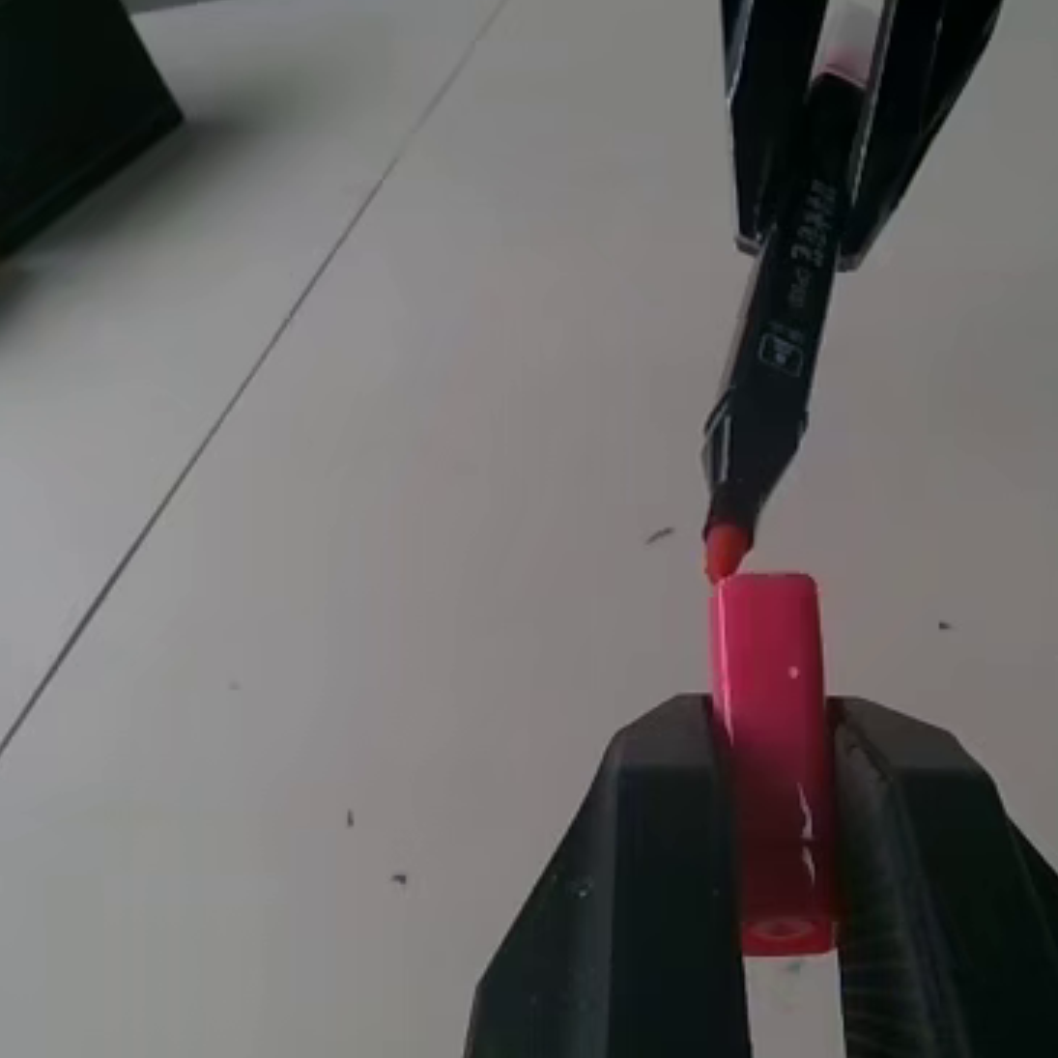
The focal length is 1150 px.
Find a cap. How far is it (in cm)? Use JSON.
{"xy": [769, 731], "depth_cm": 9.4}
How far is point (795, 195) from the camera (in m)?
0.14
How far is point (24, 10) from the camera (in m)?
0.41
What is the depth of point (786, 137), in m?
0.14
